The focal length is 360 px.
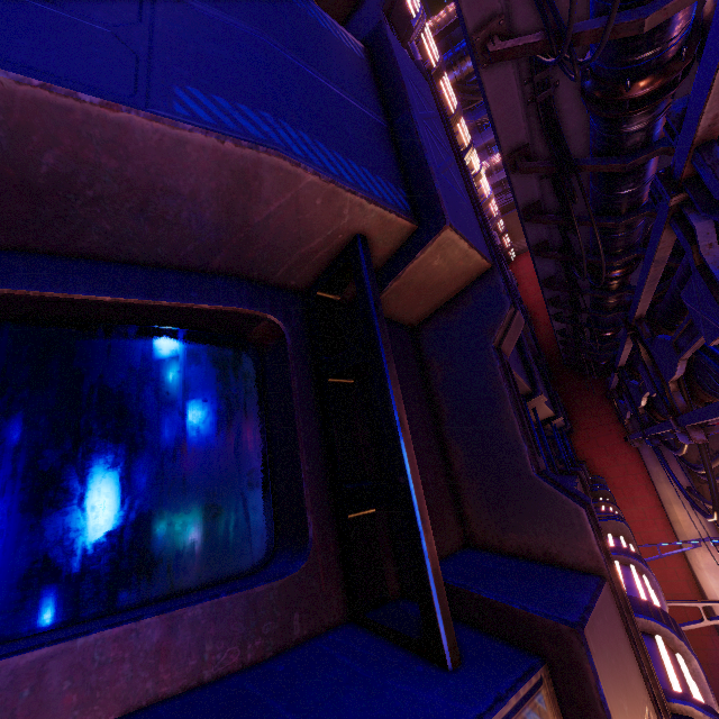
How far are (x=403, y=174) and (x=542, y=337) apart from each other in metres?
21.5

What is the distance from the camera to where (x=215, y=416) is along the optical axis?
1526mm

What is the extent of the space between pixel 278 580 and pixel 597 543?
129cm

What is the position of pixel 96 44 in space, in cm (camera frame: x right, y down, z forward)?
(-77, -92, 105)

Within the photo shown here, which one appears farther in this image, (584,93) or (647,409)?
(647,409)

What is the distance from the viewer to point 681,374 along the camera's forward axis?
20.0 feet

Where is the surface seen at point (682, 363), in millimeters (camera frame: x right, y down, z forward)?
(5320, 65, 5922)

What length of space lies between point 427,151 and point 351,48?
817 mm

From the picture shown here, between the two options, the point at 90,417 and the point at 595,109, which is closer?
the point at 90,417

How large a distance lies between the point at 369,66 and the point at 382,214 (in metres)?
1.13

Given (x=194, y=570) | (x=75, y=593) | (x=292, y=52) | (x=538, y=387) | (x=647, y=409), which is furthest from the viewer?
(x=647, y=409)

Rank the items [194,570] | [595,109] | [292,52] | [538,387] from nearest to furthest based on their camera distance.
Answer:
[194,570], [292,52], [595,109], [538,387]

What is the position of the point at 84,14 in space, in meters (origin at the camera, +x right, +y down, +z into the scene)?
(-0.82, -1.03, 1.08)

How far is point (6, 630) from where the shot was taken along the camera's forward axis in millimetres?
1020

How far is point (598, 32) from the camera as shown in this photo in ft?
11.1

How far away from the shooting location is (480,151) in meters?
34.3

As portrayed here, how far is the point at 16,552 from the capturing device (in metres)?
1.09

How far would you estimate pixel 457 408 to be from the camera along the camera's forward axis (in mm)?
1938

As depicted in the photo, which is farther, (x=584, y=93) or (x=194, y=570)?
(x=584, y=93)

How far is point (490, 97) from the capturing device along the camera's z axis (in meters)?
4.68

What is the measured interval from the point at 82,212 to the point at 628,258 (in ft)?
29.2

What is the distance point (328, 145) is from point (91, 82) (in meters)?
0.77

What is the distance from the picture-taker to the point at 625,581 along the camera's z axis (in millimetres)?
3498
